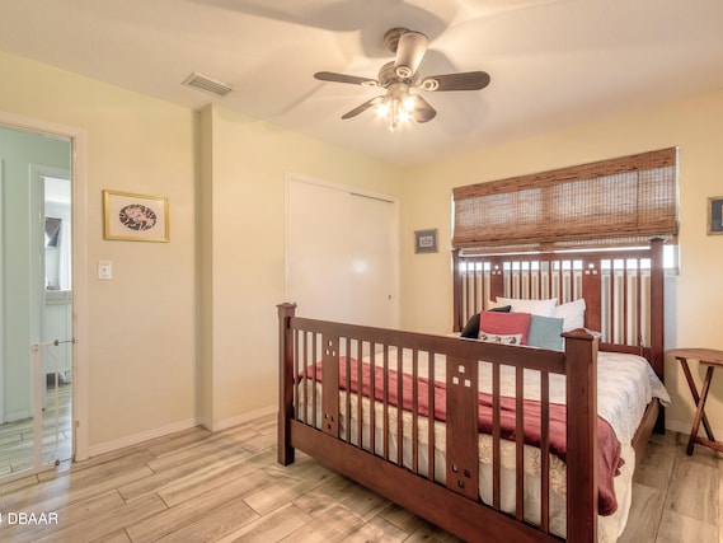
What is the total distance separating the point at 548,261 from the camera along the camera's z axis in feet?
10.3

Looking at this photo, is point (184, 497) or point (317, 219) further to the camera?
point (317, 219)

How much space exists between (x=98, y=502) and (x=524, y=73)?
3.41 metres

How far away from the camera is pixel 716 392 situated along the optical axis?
2461mm

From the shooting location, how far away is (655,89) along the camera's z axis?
2.44 m

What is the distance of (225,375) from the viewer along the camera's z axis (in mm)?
2756

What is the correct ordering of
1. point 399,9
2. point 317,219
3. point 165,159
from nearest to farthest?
point 399,9, point 165,159, point 317,219

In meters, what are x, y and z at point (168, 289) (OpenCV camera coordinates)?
(-1.44, 0.13, 2.67)

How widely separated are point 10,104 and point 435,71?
251 centimetres

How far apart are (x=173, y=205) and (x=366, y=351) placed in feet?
5.99

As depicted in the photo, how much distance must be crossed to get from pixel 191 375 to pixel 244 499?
3.96ft

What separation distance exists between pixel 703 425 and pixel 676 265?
112 centimetres

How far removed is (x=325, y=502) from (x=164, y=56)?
104 inches

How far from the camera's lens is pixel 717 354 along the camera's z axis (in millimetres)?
2275

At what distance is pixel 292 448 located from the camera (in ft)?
7.27

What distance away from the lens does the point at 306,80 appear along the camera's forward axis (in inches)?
92.4

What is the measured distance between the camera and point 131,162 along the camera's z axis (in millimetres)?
2511

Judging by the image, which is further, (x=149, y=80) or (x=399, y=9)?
(x=149, y=80)

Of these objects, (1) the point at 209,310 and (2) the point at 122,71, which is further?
(1) the point at 209,310

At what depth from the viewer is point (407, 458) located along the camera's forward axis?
1673 millimetres

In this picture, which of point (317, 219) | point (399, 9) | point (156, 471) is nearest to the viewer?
point (399, 9)

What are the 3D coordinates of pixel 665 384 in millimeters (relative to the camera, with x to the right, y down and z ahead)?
(2241, 835, 2624)

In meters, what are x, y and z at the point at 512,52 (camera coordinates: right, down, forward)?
(0.85, -1.23, 2.01)
